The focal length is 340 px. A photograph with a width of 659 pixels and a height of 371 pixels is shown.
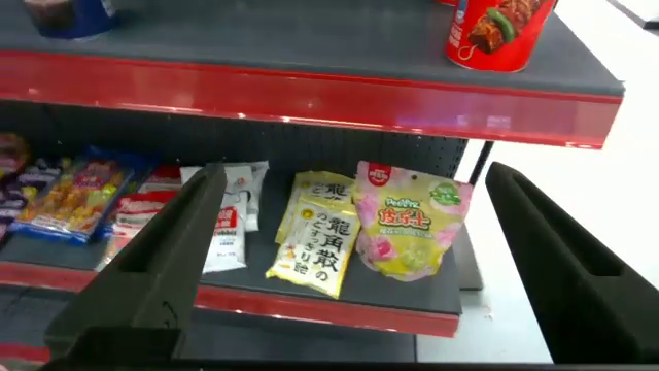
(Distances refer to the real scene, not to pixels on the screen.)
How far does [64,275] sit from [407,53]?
2.323ft

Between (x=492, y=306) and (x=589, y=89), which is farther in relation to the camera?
(x=492, y=306)

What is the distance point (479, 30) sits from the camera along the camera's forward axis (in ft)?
0.789

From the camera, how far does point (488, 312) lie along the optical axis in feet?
3.578

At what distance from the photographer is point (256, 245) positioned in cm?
64.6

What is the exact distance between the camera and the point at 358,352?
895 mm

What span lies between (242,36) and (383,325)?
501 millimetres

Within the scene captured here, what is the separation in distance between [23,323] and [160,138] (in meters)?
0.672

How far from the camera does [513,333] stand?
105.3 cm

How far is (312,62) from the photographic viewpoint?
0.262 metres

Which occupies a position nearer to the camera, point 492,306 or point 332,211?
point 332,211

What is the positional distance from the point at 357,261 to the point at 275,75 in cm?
44.2

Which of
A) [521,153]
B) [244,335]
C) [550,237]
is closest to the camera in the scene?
[550,237]

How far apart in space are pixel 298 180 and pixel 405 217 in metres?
0.285

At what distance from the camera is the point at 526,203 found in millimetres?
99

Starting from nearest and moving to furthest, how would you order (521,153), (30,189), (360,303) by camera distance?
(360,303), (30,189), (521,153)

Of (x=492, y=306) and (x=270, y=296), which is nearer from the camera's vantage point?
(x=270, y=296)

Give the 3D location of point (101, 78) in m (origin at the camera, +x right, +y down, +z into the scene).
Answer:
(-0.186, -0.089, 0.275)

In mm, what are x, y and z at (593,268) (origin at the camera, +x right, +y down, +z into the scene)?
(64, 20, 82)

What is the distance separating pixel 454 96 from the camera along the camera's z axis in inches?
9.88

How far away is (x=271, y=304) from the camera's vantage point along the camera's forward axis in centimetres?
59.5

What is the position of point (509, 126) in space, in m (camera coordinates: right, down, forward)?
(0.138, -0.046, 0.256)

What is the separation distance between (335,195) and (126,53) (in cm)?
47.7
